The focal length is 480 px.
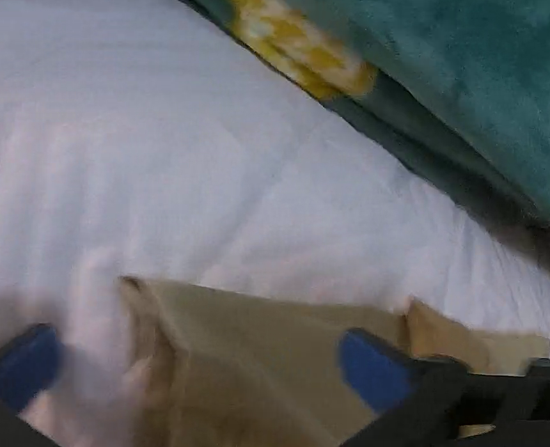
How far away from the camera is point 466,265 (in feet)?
1.080

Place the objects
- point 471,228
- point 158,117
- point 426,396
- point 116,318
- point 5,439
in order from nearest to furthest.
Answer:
point 5,439, point 426,396, point 116,318, point 158,117, point 471,228

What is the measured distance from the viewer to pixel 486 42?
257 mm

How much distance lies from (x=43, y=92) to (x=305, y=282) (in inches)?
6.20

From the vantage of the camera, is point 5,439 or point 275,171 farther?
point 275,171

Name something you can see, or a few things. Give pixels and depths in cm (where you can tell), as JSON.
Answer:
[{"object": "pink quilted bed cover", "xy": [18, 158], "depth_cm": 17.5}, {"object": "tan garment", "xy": [261, 382]}]

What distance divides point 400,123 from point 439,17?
2.89 inches

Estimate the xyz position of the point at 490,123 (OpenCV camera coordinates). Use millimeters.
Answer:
(139, -62, 280)

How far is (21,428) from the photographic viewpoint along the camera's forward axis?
0.066 meters

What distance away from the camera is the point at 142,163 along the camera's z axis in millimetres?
216

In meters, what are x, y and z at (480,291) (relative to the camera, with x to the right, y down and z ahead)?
(0.151, 0.048, 0.323)

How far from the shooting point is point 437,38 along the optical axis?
254 millimetres

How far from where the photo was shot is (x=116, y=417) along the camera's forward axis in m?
0.145

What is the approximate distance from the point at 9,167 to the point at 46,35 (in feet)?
0.329

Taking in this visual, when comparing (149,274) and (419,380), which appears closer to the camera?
(419,380)

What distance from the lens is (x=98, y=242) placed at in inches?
7.03

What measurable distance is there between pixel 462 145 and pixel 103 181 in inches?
8.87

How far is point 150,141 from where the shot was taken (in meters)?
0.227
